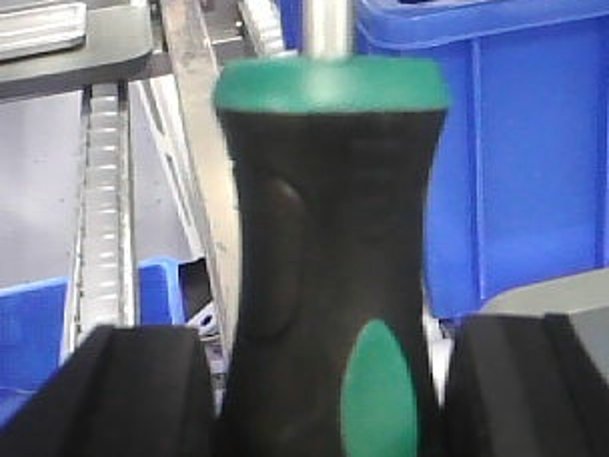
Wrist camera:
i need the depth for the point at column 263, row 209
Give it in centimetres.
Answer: 10.1 centimetres
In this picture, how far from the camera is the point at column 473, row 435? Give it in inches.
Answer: 3.7 inches
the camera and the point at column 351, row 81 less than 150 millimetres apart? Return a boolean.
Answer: True
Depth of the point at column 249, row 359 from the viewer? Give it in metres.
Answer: 0.104 metres
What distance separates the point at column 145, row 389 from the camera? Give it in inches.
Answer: 3.9 inches
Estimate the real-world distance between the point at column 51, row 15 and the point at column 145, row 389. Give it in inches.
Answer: 40.5 inches
